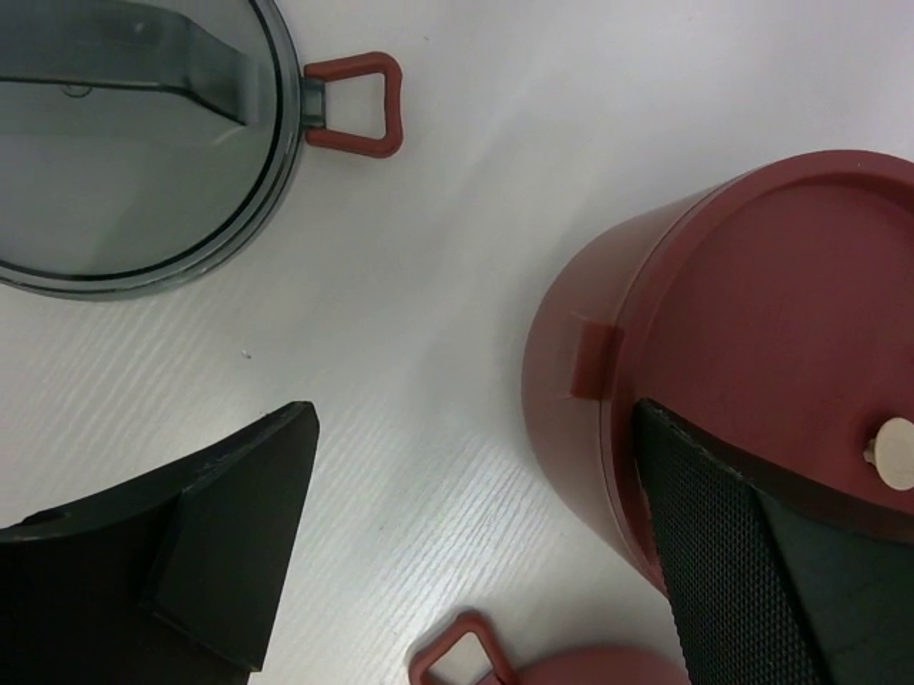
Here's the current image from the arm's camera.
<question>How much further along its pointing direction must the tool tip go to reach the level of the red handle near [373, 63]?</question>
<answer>13.3 centimetres.</answer>
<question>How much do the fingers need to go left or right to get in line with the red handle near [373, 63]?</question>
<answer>3.6 centimetres left.</answer>
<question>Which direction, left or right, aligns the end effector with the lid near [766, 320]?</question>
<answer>Right.</answer>
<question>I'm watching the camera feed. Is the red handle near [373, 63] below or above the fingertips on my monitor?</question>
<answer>Above.</answer>
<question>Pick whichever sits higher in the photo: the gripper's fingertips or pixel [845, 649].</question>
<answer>The gripper's fingertips.</answer>
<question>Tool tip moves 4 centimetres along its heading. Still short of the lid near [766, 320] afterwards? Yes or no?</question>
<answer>No.</answer>
